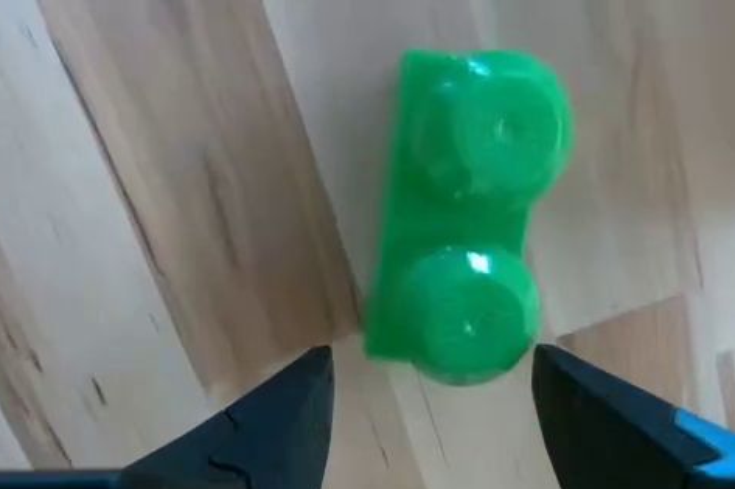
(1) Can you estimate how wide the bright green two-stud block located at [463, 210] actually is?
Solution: about 3.0 centimetres
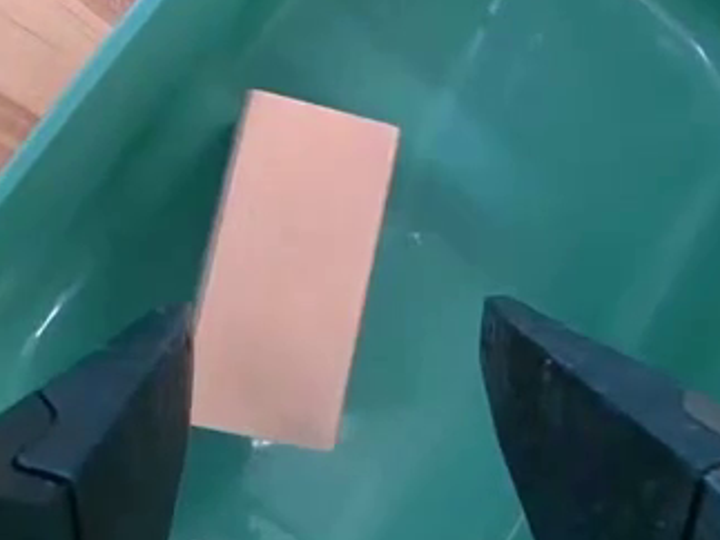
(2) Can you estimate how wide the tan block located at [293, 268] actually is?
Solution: about 3.0 centimetres
